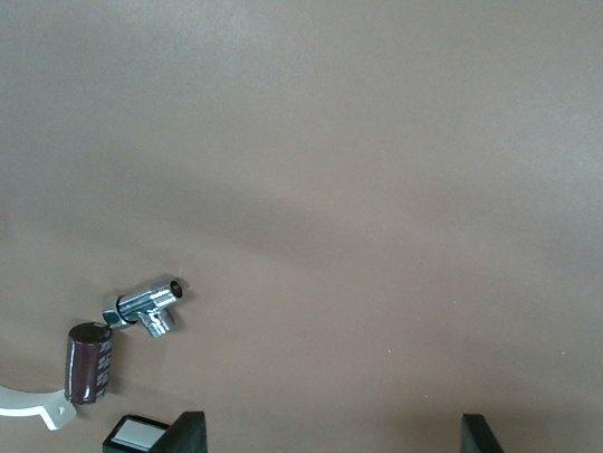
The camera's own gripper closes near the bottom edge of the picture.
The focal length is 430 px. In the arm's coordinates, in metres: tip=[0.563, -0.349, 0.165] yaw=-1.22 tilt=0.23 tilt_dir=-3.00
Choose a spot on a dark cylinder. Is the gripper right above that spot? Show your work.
Dark cylinder: at (89, 361)
Where the gripper would land: (357, 285)
Error right in the picture ~ -0.211 m
Error up in the picture ~ -0.057 m
Picture right, in the arm's axes = (cos(yaw), sin(yaw)) = (cos(-1.22), sin(-1.22)) = (0.344, -0.939)
Picture up, in the arm's axes = (-sin(yaw), cos(yaw)) = (0.939, 0.344)
Move = error right * picture right + error up * picture up = -0.211 * (0.344, -0.939) + (-0.057) * (0.939, 0.344) = (-0.126, 0.179) m
Goal = tip + move = (0.563, -0.349) + (-0.126, 0.179) = (0.437, -0.170) m
Distance to move = sqrt((-0.126)**2 + 0.179**2) = 0.219 m
Lined up (within 0.02 m)? 0.219 >= 0.02, so no
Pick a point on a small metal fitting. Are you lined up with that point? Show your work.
Small metal fitting: at (151, 308)
Where the gripper would land: (357, 285)
Error right in the picture ~ -0.155 m
Error up in the picture ~ -0.013 m
Picture right, in the arm's axes = (cos(yaw), sin(yaw)) = (cos(-1.22), sin(-1.22)) = (0.344, -0.939)
Picture up, in the arm's axes = (-sin(yaw), cos(yaw)) = (0.939, 0.344)
Move = error right * picture right + error up * picture up = -0.155 * (0.344, -0.939) + (-0.013) * (0.939, 0.344) = (-0.066, 0.141) m
Goal = tip + move = (0.563, -0.349) + (-0.066, 0.141) = (0.497, -0.208) m
Distance to move = sqrt((-0.066)**2 + 0.141**2) = 0.156 m
Lined up (within 0.02 m)? 0.156 >= 0.02, so no
